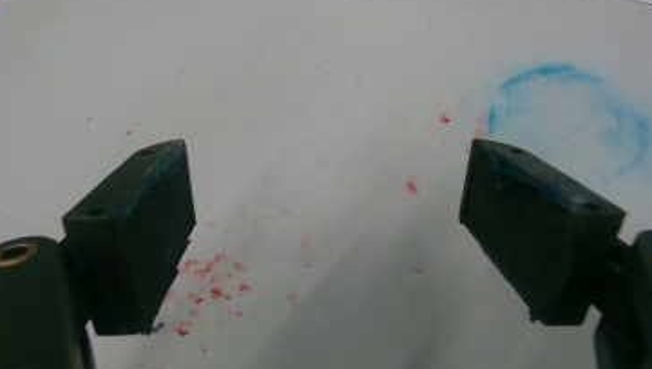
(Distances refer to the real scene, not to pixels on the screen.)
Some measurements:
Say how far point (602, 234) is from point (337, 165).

Around 0.090 m

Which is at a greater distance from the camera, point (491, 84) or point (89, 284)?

Point (491, 84)

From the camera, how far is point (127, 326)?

Around 0.077 m

